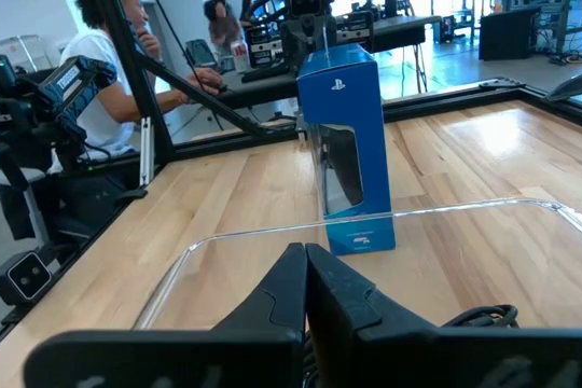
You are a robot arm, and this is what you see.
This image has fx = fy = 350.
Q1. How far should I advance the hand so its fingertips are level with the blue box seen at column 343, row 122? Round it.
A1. 21 cm

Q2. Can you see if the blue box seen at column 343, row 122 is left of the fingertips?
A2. No

